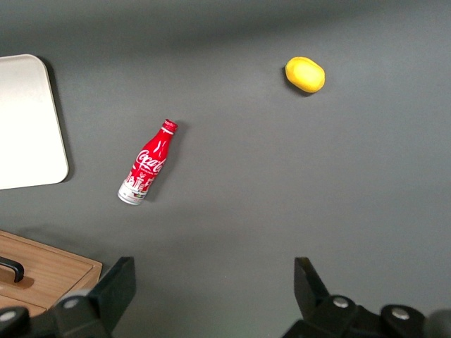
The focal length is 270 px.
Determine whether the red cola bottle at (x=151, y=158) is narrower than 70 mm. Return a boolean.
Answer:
true
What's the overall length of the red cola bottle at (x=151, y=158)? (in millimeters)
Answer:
192
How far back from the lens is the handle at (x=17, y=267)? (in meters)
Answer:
0.498
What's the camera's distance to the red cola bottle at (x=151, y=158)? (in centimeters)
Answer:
54.0
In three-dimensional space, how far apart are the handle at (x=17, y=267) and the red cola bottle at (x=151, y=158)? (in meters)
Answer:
0.315
